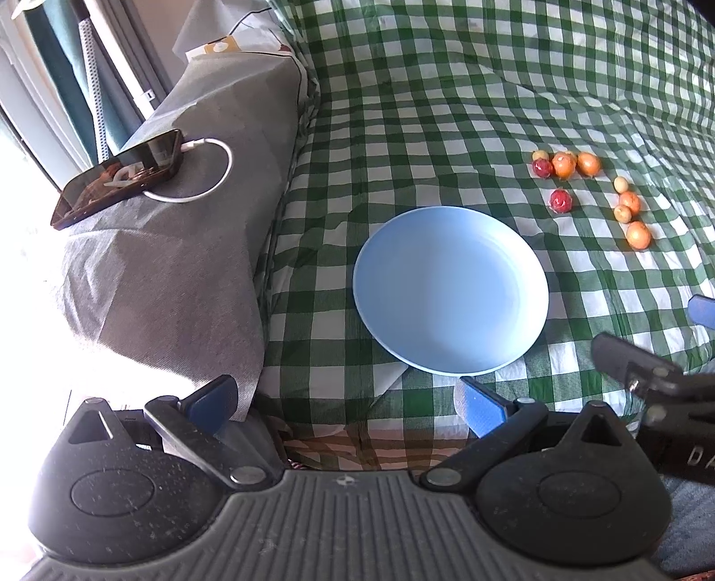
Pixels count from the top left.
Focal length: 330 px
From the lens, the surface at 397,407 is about 0.284 meters away.
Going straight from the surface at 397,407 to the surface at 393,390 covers 0.016 meters.
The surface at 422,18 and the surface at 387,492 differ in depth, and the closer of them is the surface at 387,492.
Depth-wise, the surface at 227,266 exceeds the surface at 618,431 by 0.199 meters.
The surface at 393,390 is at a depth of 0.289 meters.
